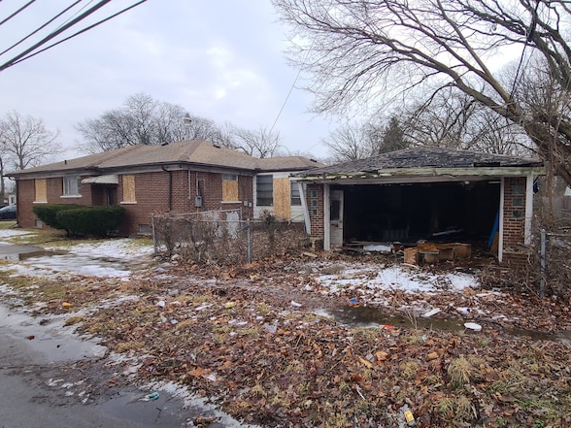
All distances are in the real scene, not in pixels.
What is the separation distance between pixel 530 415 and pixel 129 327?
4884 millimetres

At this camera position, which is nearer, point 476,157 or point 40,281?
point 40,281

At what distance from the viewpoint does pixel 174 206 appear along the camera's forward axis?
16.3 m

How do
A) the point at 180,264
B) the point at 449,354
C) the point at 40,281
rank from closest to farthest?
1. the point at 449,354
2. the point at 40,281
3. the point at 180,264

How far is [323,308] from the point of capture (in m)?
6.13

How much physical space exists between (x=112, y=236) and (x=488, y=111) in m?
21.1

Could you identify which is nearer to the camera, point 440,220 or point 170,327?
point 170,327

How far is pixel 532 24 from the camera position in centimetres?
871

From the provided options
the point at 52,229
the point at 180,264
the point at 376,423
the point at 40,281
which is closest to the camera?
the point at 376,423

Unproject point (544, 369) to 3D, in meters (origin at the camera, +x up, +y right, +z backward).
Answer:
(-1.54, 2.57, -3.70)

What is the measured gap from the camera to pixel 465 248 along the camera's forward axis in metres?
10.3

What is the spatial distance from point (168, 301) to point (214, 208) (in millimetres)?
11193

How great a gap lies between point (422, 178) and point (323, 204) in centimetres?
320

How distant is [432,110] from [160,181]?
555 inches

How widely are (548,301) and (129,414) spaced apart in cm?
636

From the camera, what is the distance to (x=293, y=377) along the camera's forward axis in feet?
12.5

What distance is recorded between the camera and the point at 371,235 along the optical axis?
15230 mm

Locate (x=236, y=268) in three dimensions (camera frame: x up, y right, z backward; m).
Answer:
(-1.33, -1.20, -9.10)

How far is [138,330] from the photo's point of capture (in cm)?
528

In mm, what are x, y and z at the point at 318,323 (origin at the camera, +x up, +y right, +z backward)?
(-1547, 458, -5241)

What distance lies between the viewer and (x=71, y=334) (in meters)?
5.39

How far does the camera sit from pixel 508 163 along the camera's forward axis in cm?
881
